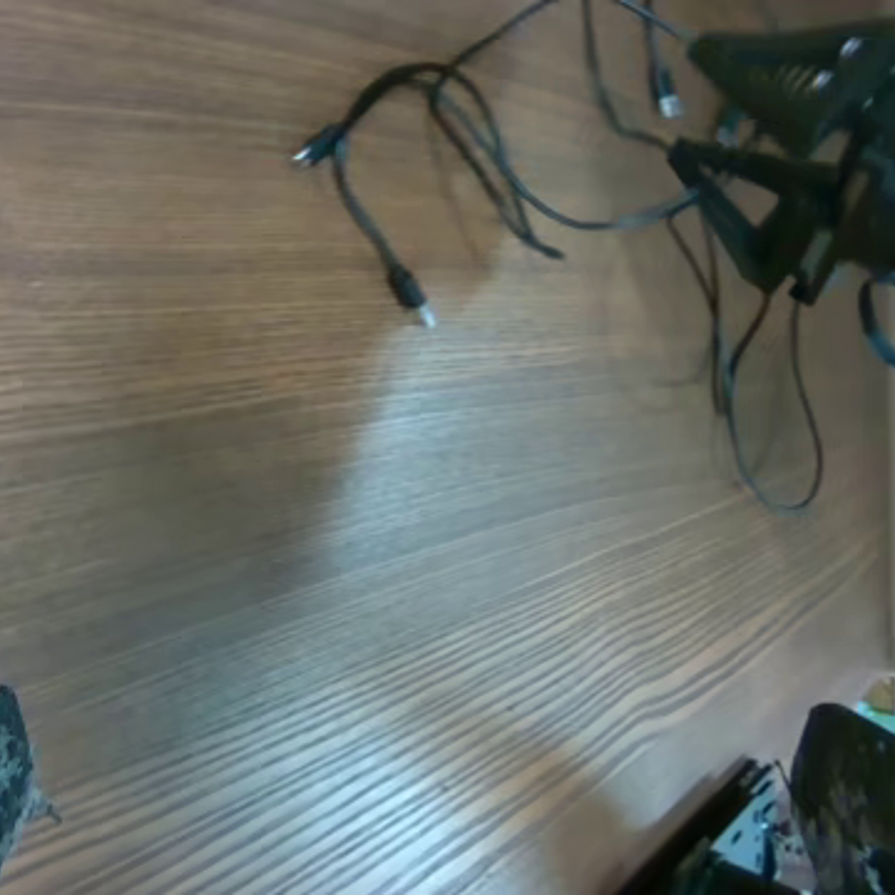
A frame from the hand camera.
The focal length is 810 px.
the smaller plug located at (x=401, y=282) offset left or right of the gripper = Left 0.9 cm.
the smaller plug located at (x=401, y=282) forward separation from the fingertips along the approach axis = 29.3 cm.
